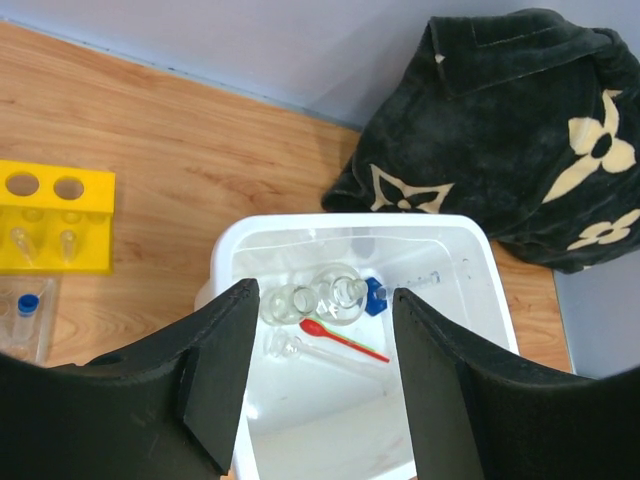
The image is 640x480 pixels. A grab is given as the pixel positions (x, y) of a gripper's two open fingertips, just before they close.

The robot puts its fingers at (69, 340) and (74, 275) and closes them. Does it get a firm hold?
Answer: No

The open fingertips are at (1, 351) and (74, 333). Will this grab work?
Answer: No

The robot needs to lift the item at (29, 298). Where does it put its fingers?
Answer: [[7, 307], [56, 311]]

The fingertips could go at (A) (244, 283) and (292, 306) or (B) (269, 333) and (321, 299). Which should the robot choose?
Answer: B

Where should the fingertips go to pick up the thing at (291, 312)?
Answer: [[261, 309], [317, 323]]

